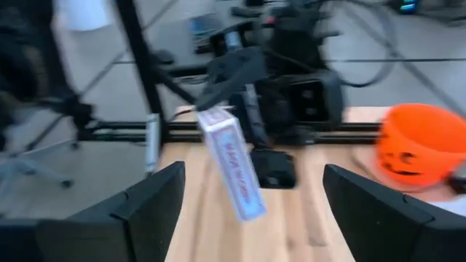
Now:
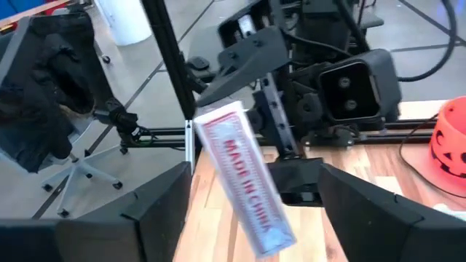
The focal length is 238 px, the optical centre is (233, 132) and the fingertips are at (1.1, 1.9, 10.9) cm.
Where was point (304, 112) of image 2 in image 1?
[275, 114]
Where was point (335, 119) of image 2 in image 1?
[297, 121]
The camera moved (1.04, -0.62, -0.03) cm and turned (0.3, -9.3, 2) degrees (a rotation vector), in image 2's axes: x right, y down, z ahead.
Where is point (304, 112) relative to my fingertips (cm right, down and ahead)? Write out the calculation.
In image 1: (275, 114)
Lens distortion: small
With the camera's turn undone = (275, 114) rotated by (-0.3, 9.3, -2) degrees = (316, 112)
Parallax in x = 316 − 304 = 12 px
Pixels from centre = 316 − 233 = 83 px
Depth = (focal length × move right − pixels from centre × move ahead) / parallax = (238 × 1.04 − 83 × (-0.03)) / 12 = (247.52 − (-2.49)) / 12 = 250.01 / 12 = 20.8 cm
Right of the camera = (x − centre x) × depth / focal length = (304 − 233) × 20.8 / 238 = 6.2 cm
Down from the camera = (y − centre y) × depth / focal length = (112 − 132) × 20.8 / 238 = -1.7 cm
Offset = (right, down, depth) − fingertips = (6.2, -1.7, 20.8) − (1.1, 1.9, 10.9) = (5.1, -3.6, 9.9) cm
Is that point where the fingertips would close? no
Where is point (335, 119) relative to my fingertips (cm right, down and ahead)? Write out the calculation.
In image 1: (297, 121)
Lens distortion: small
With the camera's turn undone = (297, 121) rotated by (-0.3, 9.3, -2) degrees = (340, 119)
Parallax in x = 340 − 335 = 5 px, too small to triangulate
Depth by eye ≈ 20.3 cm
Right of the camera = (x − centre x) × depth / focal length = (335 − 233) × 20.3 / 238 = 8.7 cm
Down from the camera = (y − centre y) × depth / focal length = (119 − 132) × 20.3 / 238 = -1.1 cm
Offset = (right, down, depth) − fingertips = (8.7, -1.1, 20.3) − (1.1, 1.9, 10.9) = (7.6, -3.0, 9.4) cm
Is that point where the fingertips would close? no
